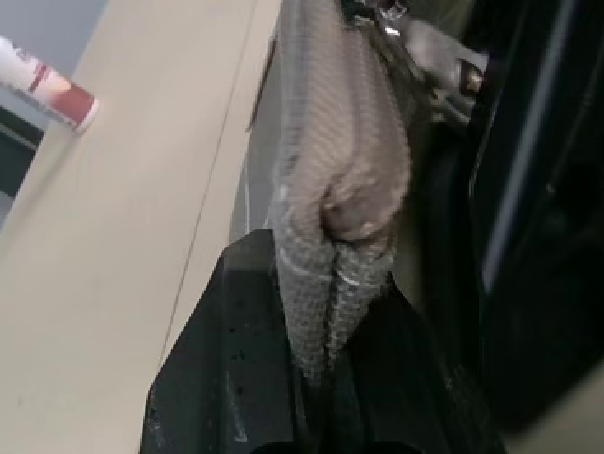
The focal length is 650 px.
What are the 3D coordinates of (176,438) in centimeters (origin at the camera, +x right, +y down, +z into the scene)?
(-1.2, 2.0, 6.1)

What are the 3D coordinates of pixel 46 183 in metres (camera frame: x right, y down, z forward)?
(-0.239, -0.041, 0.592)

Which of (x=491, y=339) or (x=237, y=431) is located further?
(x=491, y=339)

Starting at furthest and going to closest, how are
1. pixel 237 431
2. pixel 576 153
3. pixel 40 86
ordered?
pixel 40 86, pixel 576 153, pixel 237 431

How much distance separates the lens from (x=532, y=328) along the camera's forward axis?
9.0 cm

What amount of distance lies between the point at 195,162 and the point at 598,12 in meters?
0.287

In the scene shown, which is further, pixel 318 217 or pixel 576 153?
pixel 576 153

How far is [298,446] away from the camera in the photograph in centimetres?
6.1

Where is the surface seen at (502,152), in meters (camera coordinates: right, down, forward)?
(0.025, -0.009, 0.083)

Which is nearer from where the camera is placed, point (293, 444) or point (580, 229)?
point (293, 444)

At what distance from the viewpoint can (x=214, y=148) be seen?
34.0cm

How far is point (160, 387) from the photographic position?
0.213ft

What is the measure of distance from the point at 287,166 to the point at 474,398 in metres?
0.029

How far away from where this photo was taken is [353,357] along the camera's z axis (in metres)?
0.066

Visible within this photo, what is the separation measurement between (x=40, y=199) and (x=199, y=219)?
1.079ft

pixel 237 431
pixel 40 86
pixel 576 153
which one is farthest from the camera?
pixel 40 86

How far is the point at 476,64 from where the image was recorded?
0.282ft

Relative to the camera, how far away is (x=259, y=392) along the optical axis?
0.063 metres

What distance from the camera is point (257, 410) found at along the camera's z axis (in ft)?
0.201

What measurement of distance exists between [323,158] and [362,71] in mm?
14

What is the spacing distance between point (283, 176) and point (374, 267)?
13 millimetres

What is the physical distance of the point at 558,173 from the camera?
8.1cm
